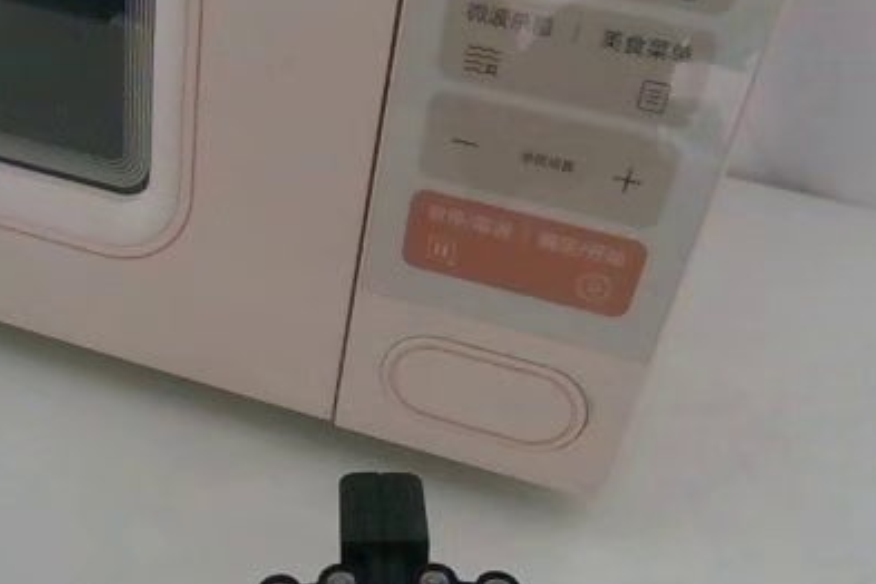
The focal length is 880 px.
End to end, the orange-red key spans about 6 cm.
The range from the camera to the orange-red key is 22 cm.
